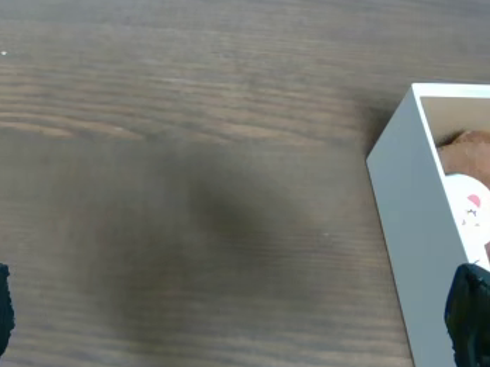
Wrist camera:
Relative to the jaws, the side-to-side position of the brown plush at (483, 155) is 174mm to the right.
The range from the camera to the brown plush is 304mm.
